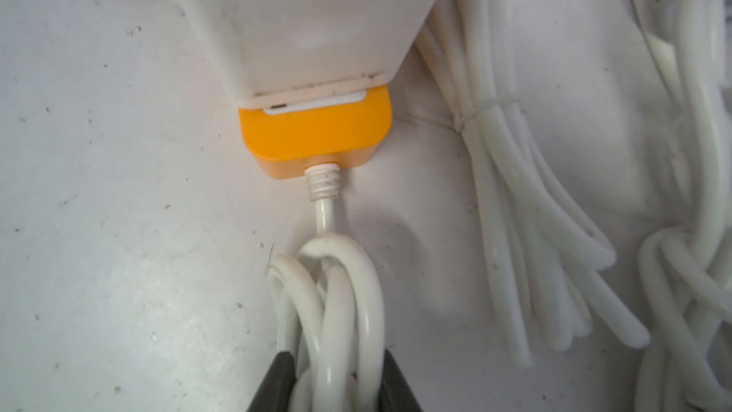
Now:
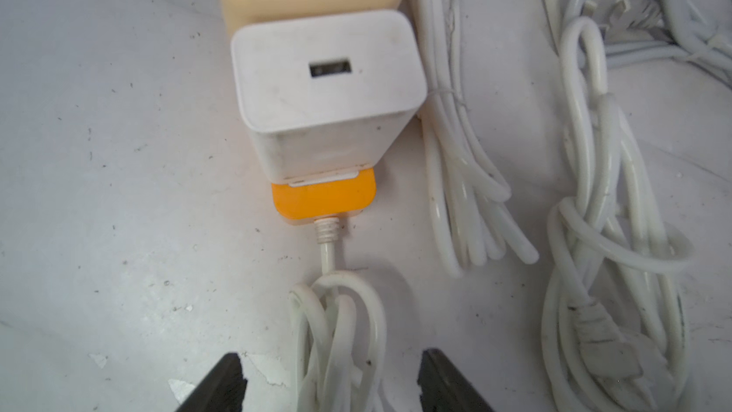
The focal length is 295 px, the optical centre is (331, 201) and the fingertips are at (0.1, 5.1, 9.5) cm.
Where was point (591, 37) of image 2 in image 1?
out of view
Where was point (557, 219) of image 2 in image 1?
[658, 266]
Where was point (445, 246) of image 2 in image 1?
[511, 311]
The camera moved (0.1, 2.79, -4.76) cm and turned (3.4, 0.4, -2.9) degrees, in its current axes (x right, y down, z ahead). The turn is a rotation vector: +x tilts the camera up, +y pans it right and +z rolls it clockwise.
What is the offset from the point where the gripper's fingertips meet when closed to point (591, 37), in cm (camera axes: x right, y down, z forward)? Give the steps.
Same point in image 1: out of view, so can't triangulate
Estimated depth ~ 16.3 cm
Right of the camera ~ 14.5 cm
Down from the camera ~ -8.5 cm
From the fingertips = (right, down, depth) - fingertips = (14.5, -8.5, 16.3) - (0.1, 5.1, 9.5) = (14.4, -13.6, 6.8) cm
Between the fingers? no
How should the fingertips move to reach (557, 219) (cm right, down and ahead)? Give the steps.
Same point in image 1: (658, 266)
Lens distortion: small
Without the rotation = (658, 266) rotated by (-3.4, -0.4, 2.9) degrees = (655, 301)
Disparity in x = 655 - 557 = 98 px
Pixels from centre = 655 - 331 = 324 px
Depth = (focal length * move right - pixels from centre * move ahead) / disparity = (295 * 0.1 - 324 * (-4.76)) / 98 = (29.5 - (-1542.24)) / 98 = 1571.74 / 98 = 16.0 cm
Right of the camera = (x - centre x) * depth / focal length = (557 - 331) * 16.0 / 295 = 12.3 cm
Down from the camera = (y - centre y) * depth / focal length = (219 - 201) * 16.0 / 295 = 1.0 cm
From the fingertips = (right, down, depth) - fingertips = (12.3, 1.0, 16.0) - (0.1, 5.1, 9.5) = (12.2, -4.1, 6.5) cm
Between the fingers? no
